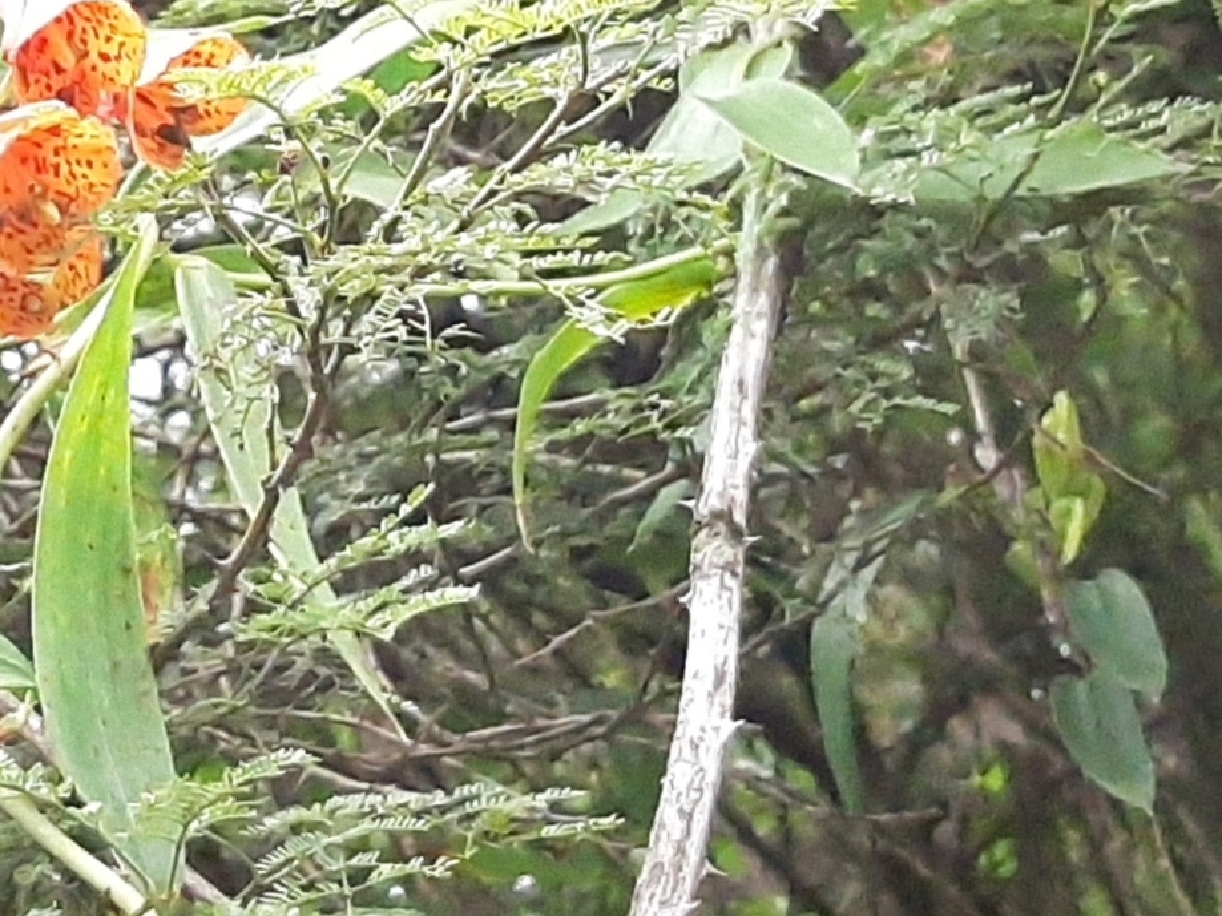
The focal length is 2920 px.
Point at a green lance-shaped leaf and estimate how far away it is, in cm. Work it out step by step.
Location: (103, 589)
Edge pixels: (136, 235), (152, 879)
Size in pixels = √((152 − 136)² + (879 − 235)²) = 644 px
Physical size ≈ 7.8 cm
Depth = focal length × physical size / size in pixels = 2920 × 7.8 / 644 = 35.4 cm
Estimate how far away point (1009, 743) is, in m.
0.571
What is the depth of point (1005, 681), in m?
0.565
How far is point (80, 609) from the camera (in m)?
0.352
